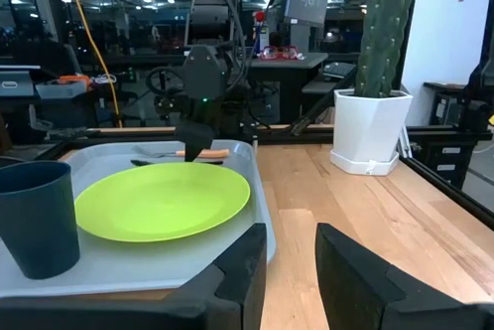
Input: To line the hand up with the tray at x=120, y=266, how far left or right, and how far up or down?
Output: 16.4cm left / 15.1cm down
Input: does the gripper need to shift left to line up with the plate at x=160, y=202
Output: yep
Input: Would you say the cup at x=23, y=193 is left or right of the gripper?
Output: left
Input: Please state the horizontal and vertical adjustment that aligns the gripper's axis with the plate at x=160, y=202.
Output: 16.1cm left / 13.6cm down
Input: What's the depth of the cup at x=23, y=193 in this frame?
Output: 28.1cm
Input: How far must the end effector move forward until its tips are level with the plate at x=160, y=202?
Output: 34.3cm
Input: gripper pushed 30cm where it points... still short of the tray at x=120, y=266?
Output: nope
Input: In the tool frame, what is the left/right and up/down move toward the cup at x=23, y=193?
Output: 22.1cm left / 5.0cm down
